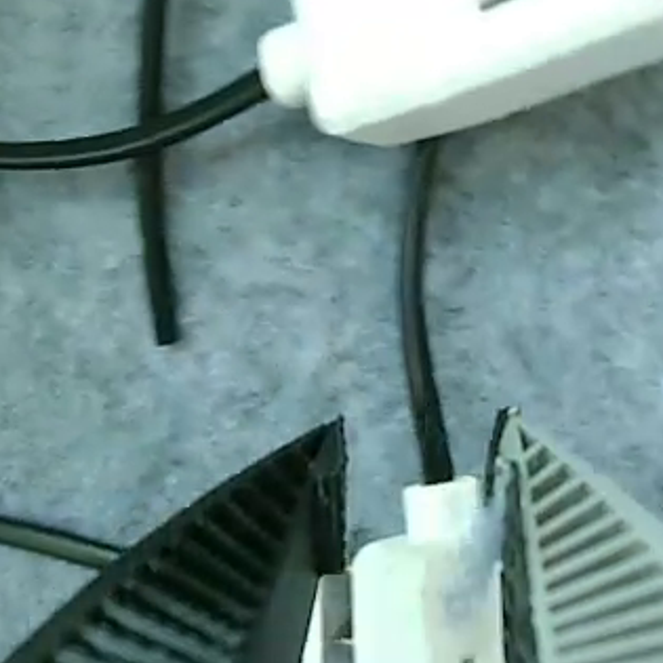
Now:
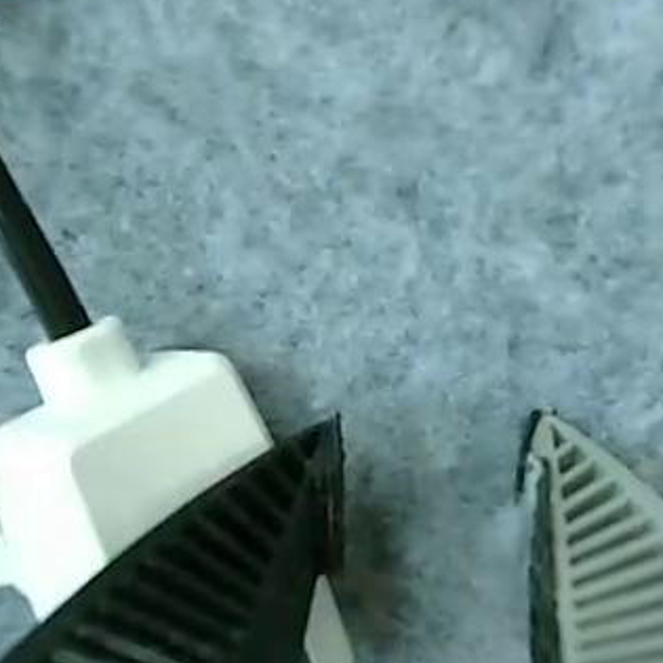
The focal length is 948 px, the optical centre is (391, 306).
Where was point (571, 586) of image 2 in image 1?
on the gripper
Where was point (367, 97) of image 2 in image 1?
out of view
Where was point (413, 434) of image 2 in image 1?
hidden
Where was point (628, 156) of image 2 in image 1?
out of view
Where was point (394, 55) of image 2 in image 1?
out of view
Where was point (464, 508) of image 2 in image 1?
out of view
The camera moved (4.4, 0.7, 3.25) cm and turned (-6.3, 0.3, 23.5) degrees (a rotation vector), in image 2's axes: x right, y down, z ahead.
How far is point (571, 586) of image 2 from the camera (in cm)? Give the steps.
Match in image 1: it moves with the camera, so can't triangulate
Depth by eye: about 9.4 cm
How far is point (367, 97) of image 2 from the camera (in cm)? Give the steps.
Match in image 1: out of view, so can't triangulate
Depth by eye: about 10.7 cm
